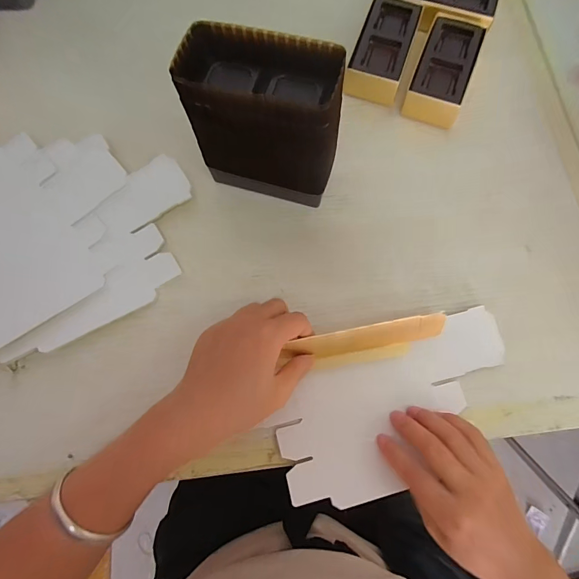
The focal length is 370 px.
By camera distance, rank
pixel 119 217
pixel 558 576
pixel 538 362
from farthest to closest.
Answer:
pixel 119 217, pixel 538 362, pixel 558 576

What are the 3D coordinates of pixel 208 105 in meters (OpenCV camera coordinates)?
(-0.059, -0.133, 0.273)

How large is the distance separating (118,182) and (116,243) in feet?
0.195

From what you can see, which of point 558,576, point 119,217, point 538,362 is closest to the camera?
point 558,576

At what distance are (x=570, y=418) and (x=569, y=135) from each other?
29.1 cm

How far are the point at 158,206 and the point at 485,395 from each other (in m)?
0.338

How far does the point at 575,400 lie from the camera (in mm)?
297

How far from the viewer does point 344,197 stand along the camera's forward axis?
362 millimetres

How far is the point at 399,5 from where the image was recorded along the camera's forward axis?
0.401m

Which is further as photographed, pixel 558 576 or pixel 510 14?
pixel 510 14

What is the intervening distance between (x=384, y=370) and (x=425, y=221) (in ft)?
0.508

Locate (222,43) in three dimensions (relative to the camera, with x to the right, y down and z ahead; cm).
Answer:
(-4.9, -18.1, 27.9)

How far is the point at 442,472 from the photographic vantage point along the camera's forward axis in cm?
24.3

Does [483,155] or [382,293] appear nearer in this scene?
[382,293]

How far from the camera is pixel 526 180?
368 mm

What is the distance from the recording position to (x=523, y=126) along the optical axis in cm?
38.9

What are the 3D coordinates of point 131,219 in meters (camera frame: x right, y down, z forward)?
(-0.147, -0.065, 0.352)

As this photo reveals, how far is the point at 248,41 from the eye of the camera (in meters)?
0.275

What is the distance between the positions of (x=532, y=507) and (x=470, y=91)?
100.7 cm

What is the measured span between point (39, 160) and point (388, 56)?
1.192ft

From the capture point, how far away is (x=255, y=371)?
244 mm

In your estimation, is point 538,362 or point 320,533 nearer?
point 538,362

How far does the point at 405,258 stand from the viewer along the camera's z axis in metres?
0.341
